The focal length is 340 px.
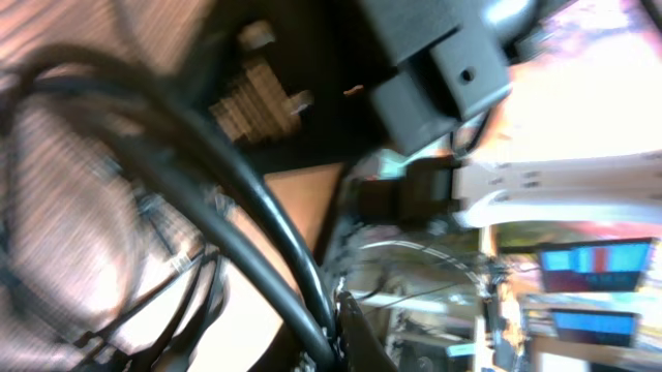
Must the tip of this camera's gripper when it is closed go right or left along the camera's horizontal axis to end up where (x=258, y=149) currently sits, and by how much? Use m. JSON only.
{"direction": "left", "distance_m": 0.022}

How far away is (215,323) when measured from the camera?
0.341 metres

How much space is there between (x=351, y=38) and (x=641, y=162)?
1.061 feet

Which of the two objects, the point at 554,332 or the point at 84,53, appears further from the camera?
the point at 554,332

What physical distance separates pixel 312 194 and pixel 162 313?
0.696ft

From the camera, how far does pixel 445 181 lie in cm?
35.8

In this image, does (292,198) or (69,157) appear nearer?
(69,157)

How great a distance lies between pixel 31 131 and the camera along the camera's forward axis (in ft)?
0.651

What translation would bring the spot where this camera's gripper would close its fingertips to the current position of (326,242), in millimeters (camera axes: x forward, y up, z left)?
(320, -35, 6)

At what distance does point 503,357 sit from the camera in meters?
1.261

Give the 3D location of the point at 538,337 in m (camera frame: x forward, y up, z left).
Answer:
(2.044, -0.928, -1.270)

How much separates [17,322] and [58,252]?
41 millimetres

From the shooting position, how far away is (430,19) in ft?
0.228

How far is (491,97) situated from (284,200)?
320mm

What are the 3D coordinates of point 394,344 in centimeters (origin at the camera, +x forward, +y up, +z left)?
(237.4, -112.2, -44.6)

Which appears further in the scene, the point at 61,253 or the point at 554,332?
the point at 554,332

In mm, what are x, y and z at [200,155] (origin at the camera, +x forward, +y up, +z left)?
(69, 6, 27)

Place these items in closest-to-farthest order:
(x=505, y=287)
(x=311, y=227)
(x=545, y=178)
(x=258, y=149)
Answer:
(x=258, y=149)
(x=545, y=178)
(x=311, y=227)
(x=505, y=287)

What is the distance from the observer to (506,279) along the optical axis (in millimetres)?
1342

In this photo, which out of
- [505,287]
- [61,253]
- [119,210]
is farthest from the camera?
[505,287]

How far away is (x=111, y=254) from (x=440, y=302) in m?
1.406

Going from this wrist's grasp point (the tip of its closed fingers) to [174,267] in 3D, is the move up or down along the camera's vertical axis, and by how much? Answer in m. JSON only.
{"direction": "down", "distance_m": 0.031}

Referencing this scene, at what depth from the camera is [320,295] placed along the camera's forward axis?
7.7 centimetres

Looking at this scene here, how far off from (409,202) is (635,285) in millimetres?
1527

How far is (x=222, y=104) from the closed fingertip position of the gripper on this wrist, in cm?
6.9

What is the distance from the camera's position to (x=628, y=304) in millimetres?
1596

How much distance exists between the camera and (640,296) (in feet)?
4.991
